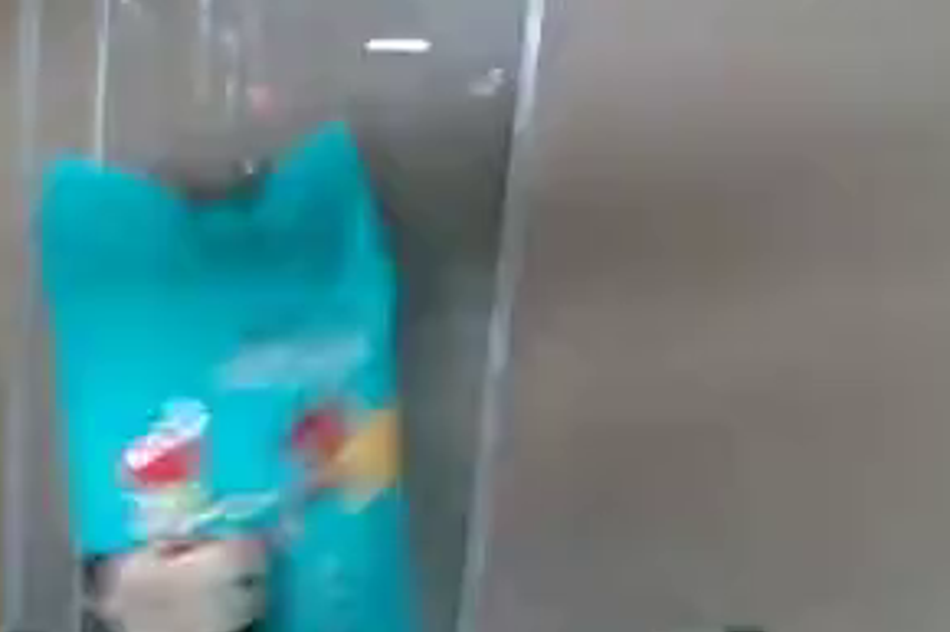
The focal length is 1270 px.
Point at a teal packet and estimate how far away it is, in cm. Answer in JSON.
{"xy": [224, 325], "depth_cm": 17.8}
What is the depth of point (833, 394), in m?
0.217
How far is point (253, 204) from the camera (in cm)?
20.4
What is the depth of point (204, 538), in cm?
18.0
